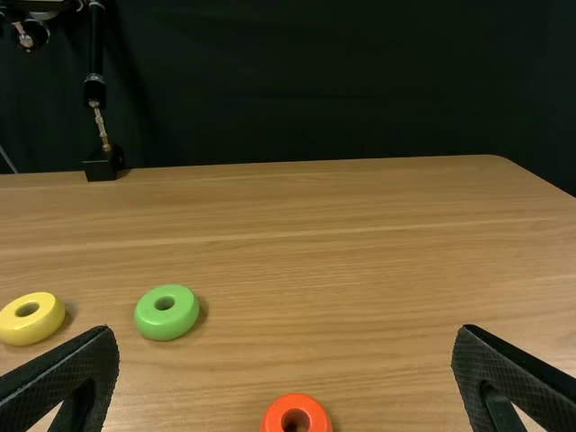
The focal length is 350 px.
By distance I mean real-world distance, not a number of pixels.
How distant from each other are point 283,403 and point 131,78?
626 millimetres

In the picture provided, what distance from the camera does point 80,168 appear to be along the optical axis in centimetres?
70.7

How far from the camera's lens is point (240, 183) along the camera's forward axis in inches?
21.43

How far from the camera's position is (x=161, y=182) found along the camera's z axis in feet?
1.81

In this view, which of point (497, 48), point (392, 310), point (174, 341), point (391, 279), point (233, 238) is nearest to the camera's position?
point (174, 341)

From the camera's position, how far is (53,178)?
57.2cm

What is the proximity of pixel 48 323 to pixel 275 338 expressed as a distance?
0.618 feet

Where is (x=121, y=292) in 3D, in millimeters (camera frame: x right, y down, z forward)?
(-157, 73, 338)

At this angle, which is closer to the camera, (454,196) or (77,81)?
(454,196)

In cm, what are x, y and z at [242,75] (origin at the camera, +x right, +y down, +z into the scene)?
(-7.3, -26.1, 63.8)

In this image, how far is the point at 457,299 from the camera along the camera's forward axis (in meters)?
0.33

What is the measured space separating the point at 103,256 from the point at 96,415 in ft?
1.11

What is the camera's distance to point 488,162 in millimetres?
608

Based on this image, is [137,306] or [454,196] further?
[454,196]

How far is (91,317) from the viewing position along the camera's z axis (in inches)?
12.25

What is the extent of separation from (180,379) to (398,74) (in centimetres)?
61.4

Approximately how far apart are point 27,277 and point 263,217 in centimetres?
26.7

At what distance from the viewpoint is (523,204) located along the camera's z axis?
479mm

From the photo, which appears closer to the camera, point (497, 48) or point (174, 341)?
point (174, 341)

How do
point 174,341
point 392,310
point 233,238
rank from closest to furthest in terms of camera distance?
1. point 174,341
2. point 392,310
3. point 233,238

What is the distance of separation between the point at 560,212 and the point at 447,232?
0.572 feet

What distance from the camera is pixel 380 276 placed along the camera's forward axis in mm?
354

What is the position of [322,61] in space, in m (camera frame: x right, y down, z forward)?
(0.073, -0.282, 0.629)
